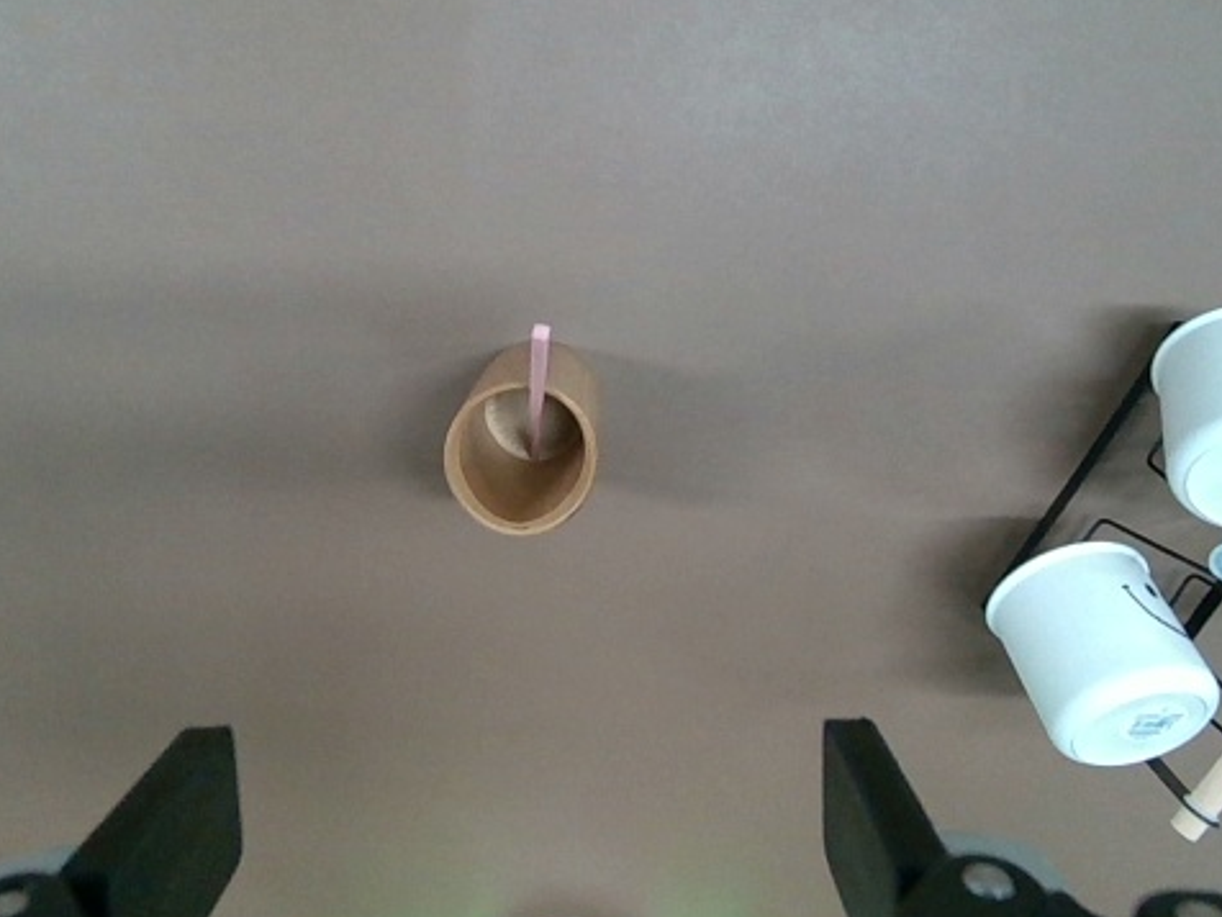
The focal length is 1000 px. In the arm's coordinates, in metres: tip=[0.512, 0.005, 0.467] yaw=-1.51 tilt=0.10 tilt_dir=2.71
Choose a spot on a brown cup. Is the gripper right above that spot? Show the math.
Brown cup: pixel (512, 491)
Where the gripper would land: (611, 317)
Offset right in the picture ≈ -0.055 m
Offset up in the picture ≈ -0.089 m
Picture right, in the arm's axes = (cos(yaw), sin(yaw)) = (cos(-1.51), sin(-1.51)) = (0.061, -0.998)
Picture up, in the arm's axes = (-sin(yaw), cos(yaw)) = (0.998, 0.061)
Move = offset right · picture right + offset up · picture up = -0.055 · (0.061, -0.998) + (-0.089) · (0.998, 0.061) = (-0.092, 0.049) m
Target = tip + move = (0.512, 0.005) + (-0.092, 0.049) = (0.420, 0.054) m
Length of the move = √((-0.092)² + 0.049²) = 0.104 m
Lined up (within 0.02 m)? 0.104 ≥ 0.02, so no
